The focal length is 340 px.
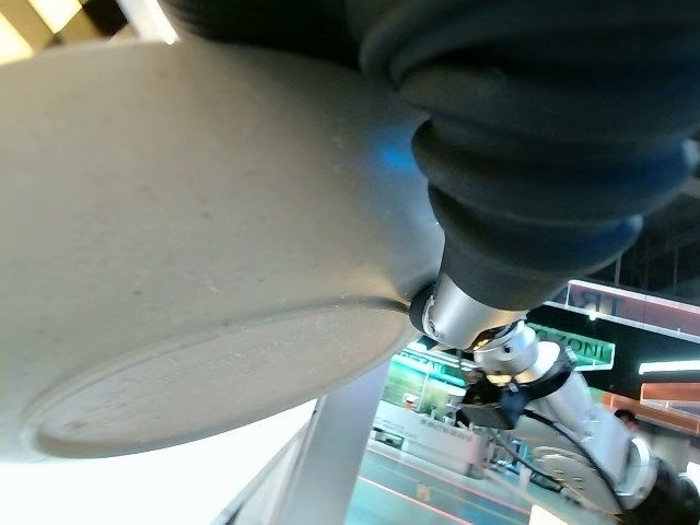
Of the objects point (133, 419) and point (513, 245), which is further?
point (133, 419)

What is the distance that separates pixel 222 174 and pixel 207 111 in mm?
14

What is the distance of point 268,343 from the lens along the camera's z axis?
141 millimetres

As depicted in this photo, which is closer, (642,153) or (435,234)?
(642,153)

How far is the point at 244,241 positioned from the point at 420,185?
5.6 cm

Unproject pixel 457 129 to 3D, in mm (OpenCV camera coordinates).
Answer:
(19, -29, 66)

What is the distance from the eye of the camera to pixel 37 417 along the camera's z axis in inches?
4.53

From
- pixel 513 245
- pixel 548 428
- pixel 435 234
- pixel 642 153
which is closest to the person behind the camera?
pixel 642 153

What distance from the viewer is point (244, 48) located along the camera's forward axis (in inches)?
2.63

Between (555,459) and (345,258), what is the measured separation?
396 millimetres

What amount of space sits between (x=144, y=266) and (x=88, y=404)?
6.9 centimetres

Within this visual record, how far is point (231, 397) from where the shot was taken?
170 millimetres

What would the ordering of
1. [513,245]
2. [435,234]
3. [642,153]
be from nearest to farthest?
[642,153] < [513,245] < [435,234]

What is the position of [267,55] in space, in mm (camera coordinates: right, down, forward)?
(-18, -46, 69)

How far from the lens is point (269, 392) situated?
18.5 centimetres

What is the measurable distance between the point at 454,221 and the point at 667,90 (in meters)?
0.046

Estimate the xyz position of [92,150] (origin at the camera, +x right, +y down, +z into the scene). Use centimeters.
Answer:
(-5.2, -2.6, 6.8)

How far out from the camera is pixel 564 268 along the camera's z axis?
0.086 m

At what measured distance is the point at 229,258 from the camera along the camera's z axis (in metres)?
0.098

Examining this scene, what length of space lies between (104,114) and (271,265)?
0.176ft

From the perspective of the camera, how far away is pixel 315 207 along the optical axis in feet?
0.321

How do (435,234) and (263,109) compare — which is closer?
(263,109)

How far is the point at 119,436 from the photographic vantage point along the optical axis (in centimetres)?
15.4
